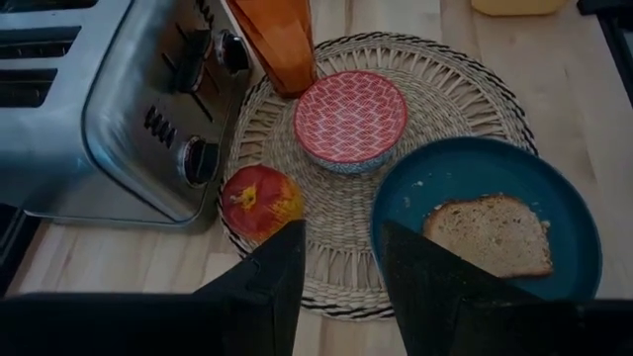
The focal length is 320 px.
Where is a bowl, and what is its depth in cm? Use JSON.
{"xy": [350, 113], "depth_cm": 34.9}
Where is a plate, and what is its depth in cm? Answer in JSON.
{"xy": [460, 168], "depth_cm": 34.5}
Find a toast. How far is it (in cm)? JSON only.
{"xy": [489, 228], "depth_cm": 31.2}
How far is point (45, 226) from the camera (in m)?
0.413
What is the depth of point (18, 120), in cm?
24.5
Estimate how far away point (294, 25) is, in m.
0.334
